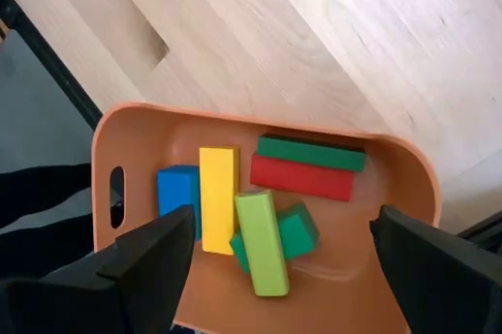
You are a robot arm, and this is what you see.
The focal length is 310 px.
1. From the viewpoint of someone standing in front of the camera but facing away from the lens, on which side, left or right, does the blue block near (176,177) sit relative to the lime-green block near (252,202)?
Left.
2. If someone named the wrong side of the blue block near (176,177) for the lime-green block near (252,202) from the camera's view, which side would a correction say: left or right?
Right.
